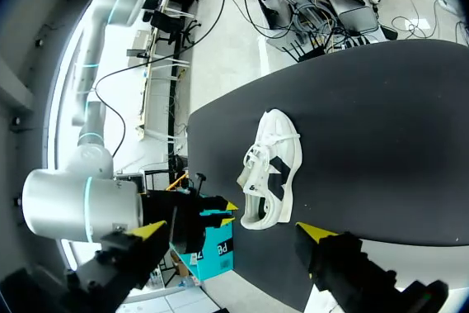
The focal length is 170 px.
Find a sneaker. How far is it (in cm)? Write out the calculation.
Location: (273, 159)
Opposite edges: (258, 229), (281, 111)
Span in pixels = sqrt((281 - 258)**2 + (229 - 111)**2) = 120 px
Actual span ~ 27.6 cm
Depth = focal length * actual span / span in pixels = 170 * 27.6 / 120 = 39.1 cm
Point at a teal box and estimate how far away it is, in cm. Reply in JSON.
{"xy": [213, 261], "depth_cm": 56.7}
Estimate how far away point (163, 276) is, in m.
2.987
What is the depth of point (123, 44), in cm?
253.7
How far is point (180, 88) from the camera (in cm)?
310.1
